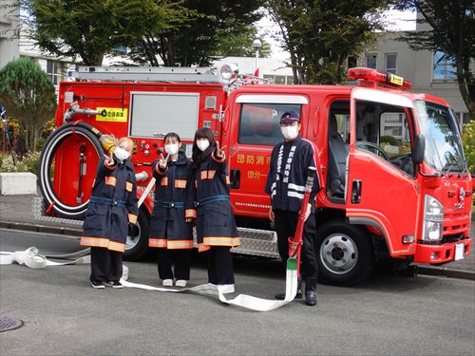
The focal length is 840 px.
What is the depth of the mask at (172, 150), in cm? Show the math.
Edges: (164, 148), (179, 148)
Actual span ~ 14.6 cm
Span in pixels = 179 - 164 = 15 px
Distance = focal length * actual span / span in pixels = 840 * 14.6 / 15 = 817.6 cm
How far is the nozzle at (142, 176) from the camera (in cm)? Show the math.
Edges: (135, 176), (148, 176)
Actual span ~ 16.7 cm
Span in pixels = 148 - 135 = 13 px
Distance = focal length * actual span / span in pixels = 840 * 16.7 / 13 = 1079.1 cm
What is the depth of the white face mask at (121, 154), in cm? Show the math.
Edges: (114, 150), (128, 158)
Actual span ~ 15.9 cm
Span in pixels = sqrt((128 - 114)**2 + (158 - 150)**2) = 16 px
Distance = focal length * actual span / span in pixels = 840 * 15.9 / 16 = 834.8 cm
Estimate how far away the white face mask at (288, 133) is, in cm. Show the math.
Edges: (281, 132), (298, 132)
Actual span ~ 15.9 cm
Span in pixels = 298 - 281 = 17 px
Distance = focal length * actual span / span in pixels = 840 * 15.9 / 17 = 785.6 cm
